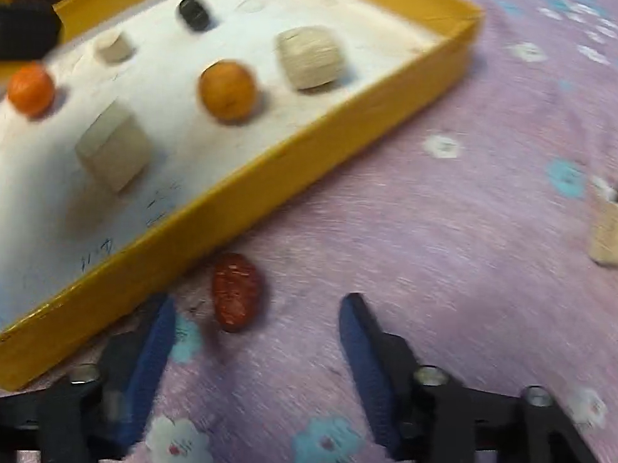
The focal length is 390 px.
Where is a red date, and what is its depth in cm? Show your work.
Location: (235, 292)
Edge pixels: (238, 253), (238, 332)
Size in the image = 332 - 253 = 79 px
Real size ~ 2.9 cm
Distance from the camera = focal length * real size / size in the image = 390 * 2.9 / 79 = 14.3 cm
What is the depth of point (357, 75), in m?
0.205
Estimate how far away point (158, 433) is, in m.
0.117
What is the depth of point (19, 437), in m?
0.062
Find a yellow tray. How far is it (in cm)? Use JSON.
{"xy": [155, 231], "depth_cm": 12.0}
